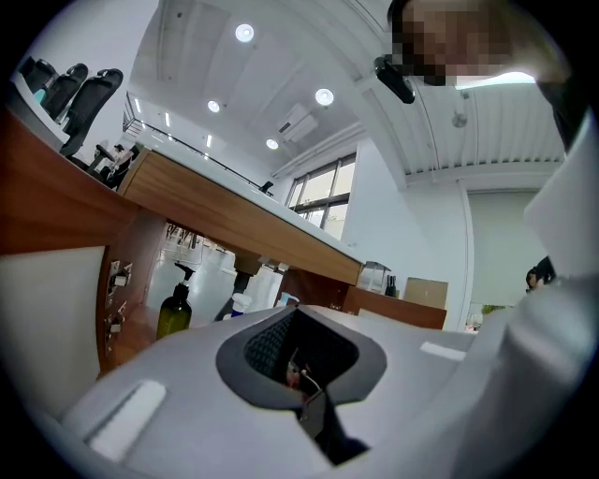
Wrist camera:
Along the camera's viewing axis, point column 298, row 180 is 639.8 centimetres out.
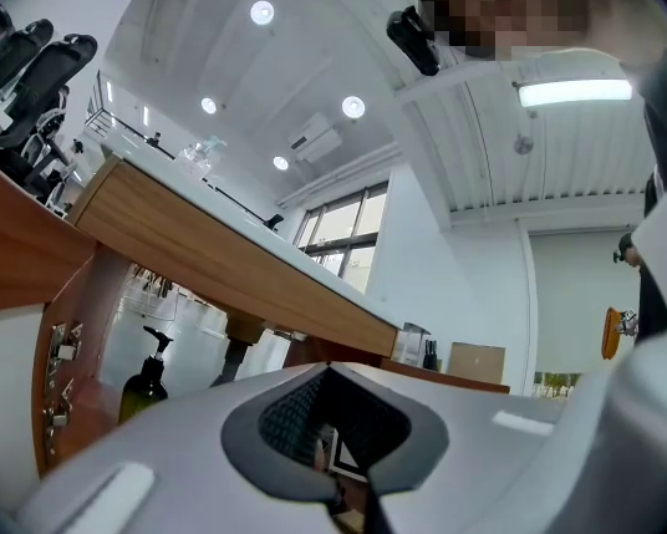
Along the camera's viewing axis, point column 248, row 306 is 18.1 centimetres out.
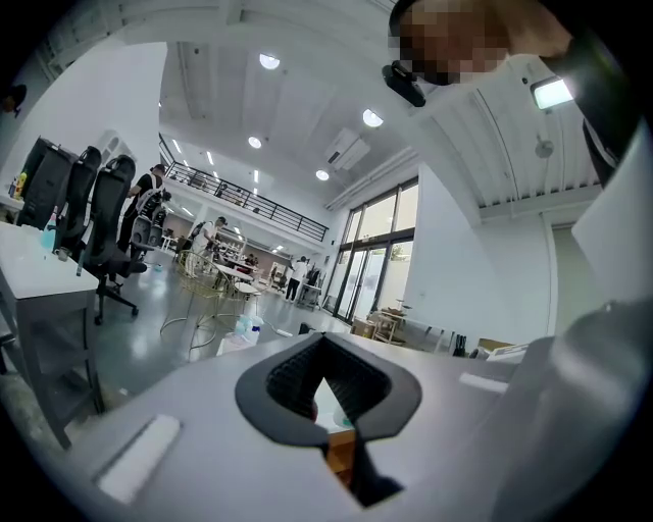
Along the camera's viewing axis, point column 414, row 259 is 273.8 centimetres out.
